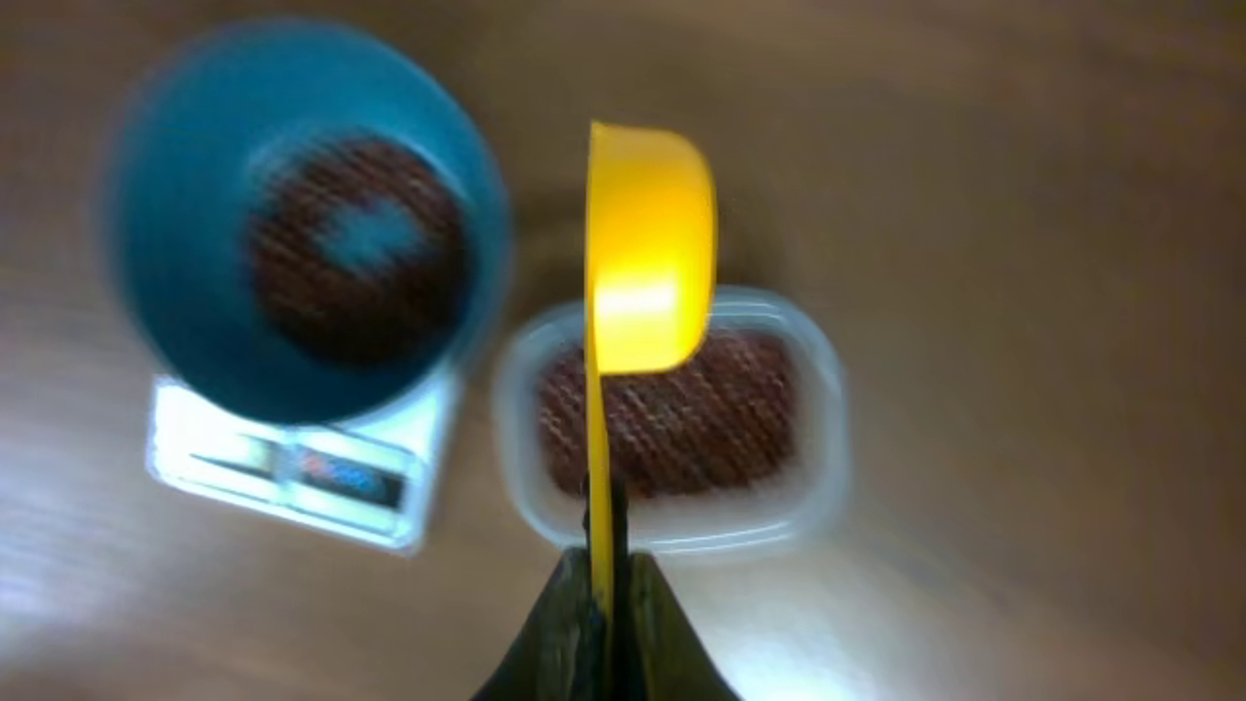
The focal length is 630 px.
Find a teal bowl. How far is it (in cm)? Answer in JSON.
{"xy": [283, 84], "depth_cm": 28.9}
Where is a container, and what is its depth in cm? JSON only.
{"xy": [771, 513], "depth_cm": 31.2}
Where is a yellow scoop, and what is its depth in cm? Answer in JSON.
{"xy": [651, 187], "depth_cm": 13.9}
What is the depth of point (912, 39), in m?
0.353
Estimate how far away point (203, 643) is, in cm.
38.4
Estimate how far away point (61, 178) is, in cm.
36.3
